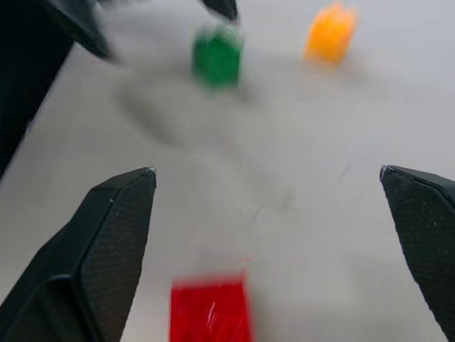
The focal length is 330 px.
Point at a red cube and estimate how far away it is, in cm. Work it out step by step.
Position in the image: (209, 313)
Edge pixels: (170, 308), (248, 308)
Size in the image = 248 - 170 = 78 px
True size ~ 2.9 cm
Distance from the camera = focal length * true size / size in the image = 330 * 2.9 / 78 = 12.3 cm
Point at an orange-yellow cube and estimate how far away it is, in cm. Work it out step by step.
Position in the image: (331, 32)
Edge pixels: (311, 26), (350, 41)
Size in the image = sqrt((350 - 311)**2 + (41 - 26)**2) = 42 px
True size ~ 3.9 cm
Distance from the camera = focal length * true size / size in the image = 330 * 3.9 / 42 = 30.6 cm
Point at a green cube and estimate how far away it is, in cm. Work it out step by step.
Position in the image: (216, 58)
Edge pixels: (192, 52), (240, 57)
Size in the image = sqrt((240 - 192)**2 + (57 - 52)**2) = 48 px
True size ~ 3.8 cm
Distance from the camera = focal length * true size / size in the image = 330 * 3.8 / 48 = 26.1 cm
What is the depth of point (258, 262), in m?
0.16
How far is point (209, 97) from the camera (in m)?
0.26
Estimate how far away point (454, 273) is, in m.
0.07
